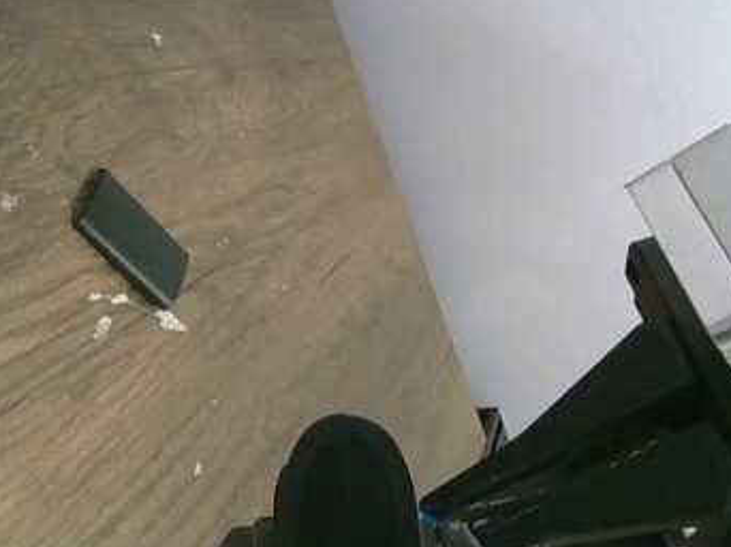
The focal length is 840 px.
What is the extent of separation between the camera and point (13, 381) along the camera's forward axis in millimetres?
306

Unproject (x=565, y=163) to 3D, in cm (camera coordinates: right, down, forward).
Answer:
(18.7, -10.3, 78.9)

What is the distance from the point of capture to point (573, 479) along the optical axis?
0.217m

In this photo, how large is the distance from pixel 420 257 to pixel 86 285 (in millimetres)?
463

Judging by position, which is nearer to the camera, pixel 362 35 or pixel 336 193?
pixel 336 193

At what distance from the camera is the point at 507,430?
89.2 cm

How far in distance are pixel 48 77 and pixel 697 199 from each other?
30.4cm

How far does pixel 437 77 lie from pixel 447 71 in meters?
0.012

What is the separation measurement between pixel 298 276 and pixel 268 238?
0.126 feet

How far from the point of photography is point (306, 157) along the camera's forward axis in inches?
23.87

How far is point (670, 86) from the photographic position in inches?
29.35

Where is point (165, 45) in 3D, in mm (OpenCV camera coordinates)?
(-113, -128, 467)

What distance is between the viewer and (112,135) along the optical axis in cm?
39.9

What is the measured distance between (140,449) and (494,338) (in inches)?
21.65

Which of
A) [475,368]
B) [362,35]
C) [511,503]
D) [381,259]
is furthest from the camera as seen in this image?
[475,368]

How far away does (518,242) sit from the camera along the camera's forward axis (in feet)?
2.700

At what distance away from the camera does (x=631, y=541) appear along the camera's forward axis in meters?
0.221

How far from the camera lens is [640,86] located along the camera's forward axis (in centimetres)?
75.2

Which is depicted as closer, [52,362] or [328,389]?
[52,362]

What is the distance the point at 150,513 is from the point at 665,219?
0.274 meters

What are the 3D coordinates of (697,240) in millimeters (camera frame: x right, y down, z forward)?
(59, -6, 151)

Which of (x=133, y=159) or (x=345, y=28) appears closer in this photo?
(x=133, y=159)

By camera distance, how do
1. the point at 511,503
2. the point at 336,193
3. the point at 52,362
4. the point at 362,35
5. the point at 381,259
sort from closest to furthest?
the point at 511,503, the point at 52,362, the point at 336,193, the point at 381,259, the point at 362,35
